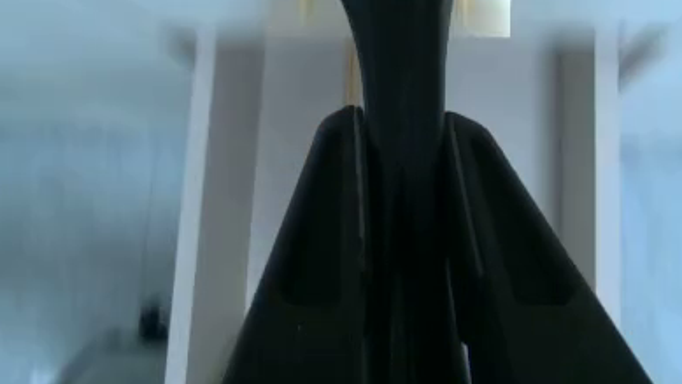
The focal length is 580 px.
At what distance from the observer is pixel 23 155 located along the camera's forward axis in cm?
108.6

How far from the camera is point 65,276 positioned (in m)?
1.08

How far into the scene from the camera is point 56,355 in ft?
3.58

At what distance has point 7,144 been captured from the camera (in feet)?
3.58

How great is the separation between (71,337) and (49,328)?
0.149 feet

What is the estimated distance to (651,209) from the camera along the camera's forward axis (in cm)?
90.2

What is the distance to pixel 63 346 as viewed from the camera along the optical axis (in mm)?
1088

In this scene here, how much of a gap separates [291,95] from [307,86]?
0.066ft

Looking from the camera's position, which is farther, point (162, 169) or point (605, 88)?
point (162, 169)

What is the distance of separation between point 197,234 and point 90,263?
0.65m

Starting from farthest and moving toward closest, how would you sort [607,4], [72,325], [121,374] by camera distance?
[72,325]
[121,374]
[607,4]

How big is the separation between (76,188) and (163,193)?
0.571ft

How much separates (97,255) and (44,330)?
0.17 meters

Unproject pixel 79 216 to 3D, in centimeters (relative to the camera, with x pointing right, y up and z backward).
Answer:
(-47.8, -4.4, -107.1)

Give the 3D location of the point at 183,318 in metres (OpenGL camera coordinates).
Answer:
(-0.139, -0.111, -0.520)

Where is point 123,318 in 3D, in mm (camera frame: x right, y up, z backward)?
(-389, -225, -1061)

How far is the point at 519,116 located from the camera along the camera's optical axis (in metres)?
0.60

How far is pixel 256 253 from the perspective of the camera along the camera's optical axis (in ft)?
2.08

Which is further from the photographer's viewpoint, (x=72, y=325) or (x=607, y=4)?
(x=72, y=325)

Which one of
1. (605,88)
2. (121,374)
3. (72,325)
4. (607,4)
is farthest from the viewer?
(72,325)

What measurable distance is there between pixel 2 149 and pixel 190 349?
800mm

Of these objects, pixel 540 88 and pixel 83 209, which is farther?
pixel 83 209

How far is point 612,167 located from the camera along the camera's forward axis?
479 millimetres
